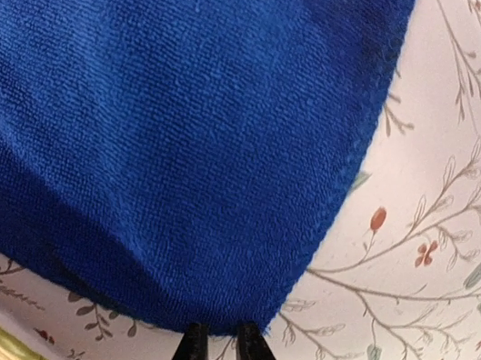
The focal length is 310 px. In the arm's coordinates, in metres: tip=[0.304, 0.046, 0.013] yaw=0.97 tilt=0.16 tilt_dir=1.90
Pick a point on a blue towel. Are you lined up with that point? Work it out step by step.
Blue towel: at (150, 127)
Where the gripper would land: (221, 328)
Error right in the image ≈ -0.016 m
Error up in the image ≈ 0.067 m
Image right, in the arm's axes = (cos(yaw), sin(yaw)) = (cos(0.97), sin(0.97)) = (0.565, 0.825)
Image up, in the arm's axes = (-sin(yaw), cos(yaw)) = (-0.825, 0.565)
Move = error right * image right + error up * image up = -0.016 * (0.565, 0.825) + 0.067 * (-0.825, 0.565) = (-0.064, 0.025) m
Target = tip + move = (0.304, 0.046) + (-0.064, 0.025) = (0.240, 0.071) m
Distance to move = sqrt((-0.064)^2 + 0.025^2) = 0.069 m
Lined up (within 0.02 m)? 0.069 >= 0.02, so no
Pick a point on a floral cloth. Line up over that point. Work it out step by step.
Floral cloth: at (396, 305)
Where the gripper would land: (221, 328)
Error right in the image ≈ 0.073 m
Error up in the image ≈ -0.006 m, ignoring height (the point only appears above the landing spot because of the viewpoint)
Image right, in the arm's axes = (cos(yaw), sin(yaw)) = (cos(0.97), sin(0.97)) = (0.565, 0.825)
Image up, in the arm's axes = (-sin(yaw), cos(yaw)) = (-0.825, 0.565)
Move = error right * image right + error up * image up = 0.073 * (0.565, 0.825) + (-0.006) * (-0.825, 0.565) = (0.046, 0.057) m
Target = tip + move = (0.304, 0.046) + (0.046, 0.057) = (0.350, 0.103) m
Distance to move = sqrt(0.046^2 + 0.057^2) = 0.073 m
Already lined up (within 0.02 m)? 0.073 >= 0.02, so no
